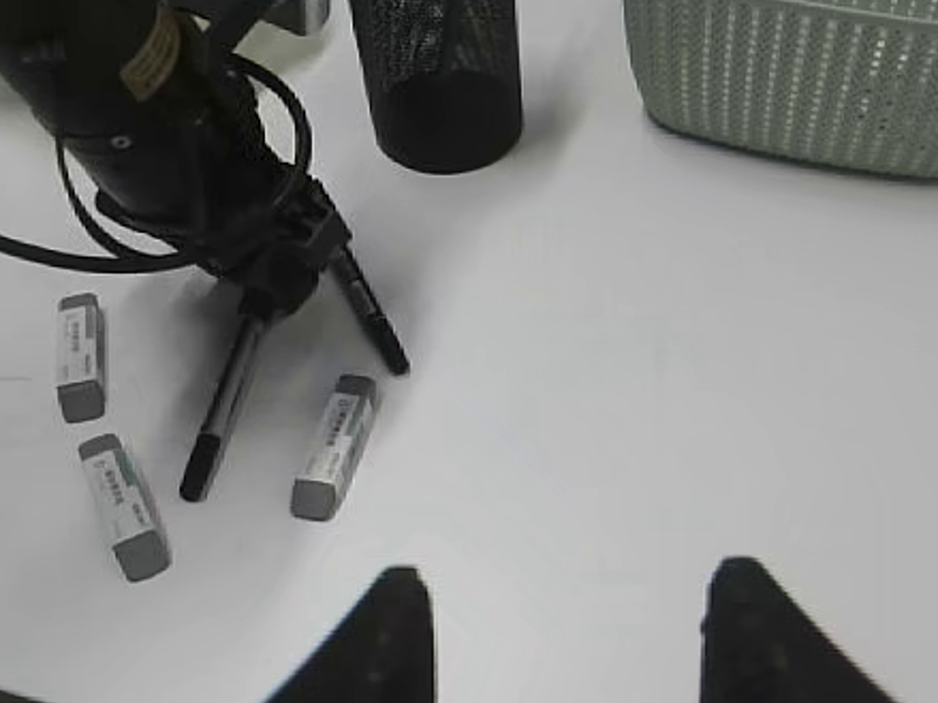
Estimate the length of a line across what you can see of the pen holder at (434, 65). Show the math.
Real size ≈ 7.1 cm
Edges: (363, 67), (518, 57)
Size in pixels = sqrt((518 - 363)^2 + (67 - 57)^2) = 155 px
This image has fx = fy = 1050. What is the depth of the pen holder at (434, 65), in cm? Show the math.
Distance from the camera = focal length * real size / size in pixels = 1050 * 7.1 / 155 = 48.1 cm
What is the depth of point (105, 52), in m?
0.303
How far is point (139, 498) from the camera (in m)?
0.381
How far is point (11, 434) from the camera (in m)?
0.411
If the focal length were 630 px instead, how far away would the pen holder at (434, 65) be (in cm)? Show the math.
Distance from the camera = focal length * real size / size in pixels = 630 * 7.1 / 155 = 28.9 cm
